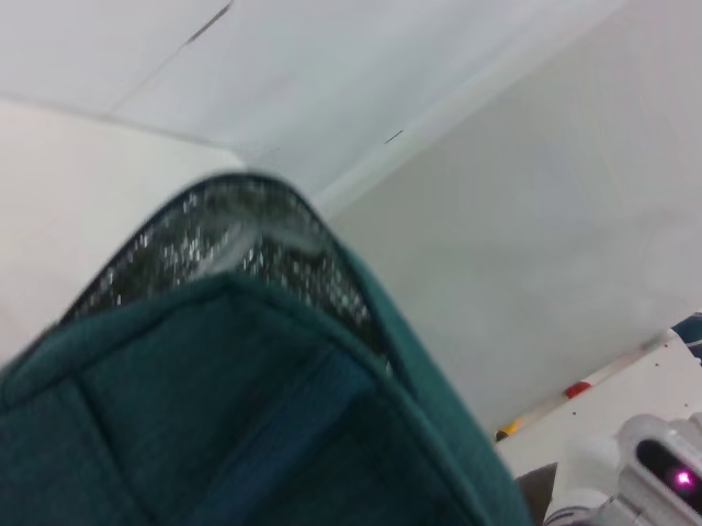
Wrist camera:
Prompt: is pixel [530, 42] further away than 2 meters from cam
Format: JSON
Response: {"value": false}

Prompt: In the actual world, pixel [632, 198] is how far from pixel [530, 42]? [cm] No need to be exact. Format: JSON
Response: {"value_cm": 45}

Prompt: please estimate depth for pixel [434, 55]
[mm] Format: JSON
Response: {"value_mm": 912}

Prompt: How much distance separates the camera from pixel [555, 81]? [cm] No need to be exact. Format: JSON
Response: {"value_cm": 140}

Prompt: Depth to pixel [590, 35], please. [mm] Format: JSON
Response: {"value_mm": 1362}

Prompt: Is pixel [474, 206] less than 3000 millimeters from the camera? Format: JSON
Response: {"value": true}

